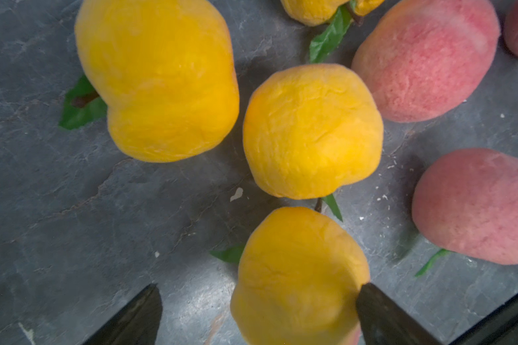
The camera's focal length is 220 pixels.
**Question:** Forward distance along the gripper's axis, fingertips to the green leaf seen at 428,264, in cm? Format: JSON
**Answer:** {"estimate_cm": 7.1}

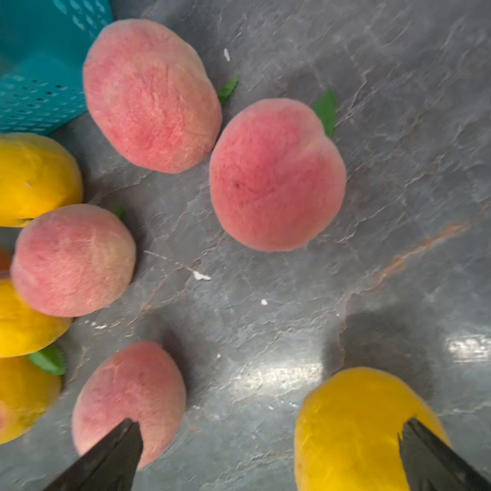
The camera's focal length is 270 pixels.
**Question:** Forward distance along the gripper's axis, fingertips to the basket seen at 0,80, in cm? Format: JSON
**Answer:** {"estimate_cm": 12.4}

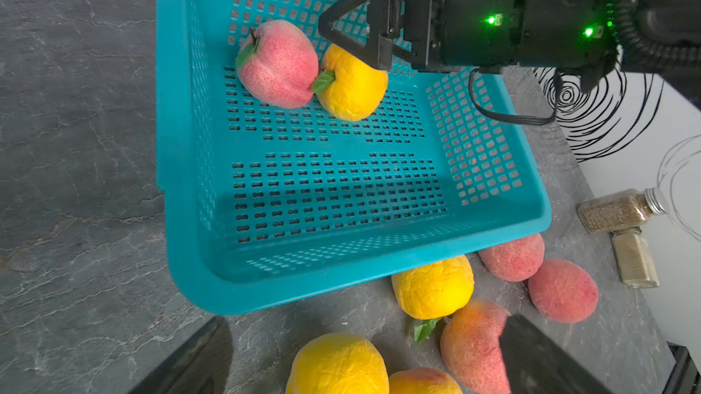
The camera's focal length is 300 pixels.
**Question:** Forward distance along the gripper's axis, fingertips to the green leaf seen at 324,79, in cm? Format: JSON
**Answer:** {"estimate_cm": 23.8}

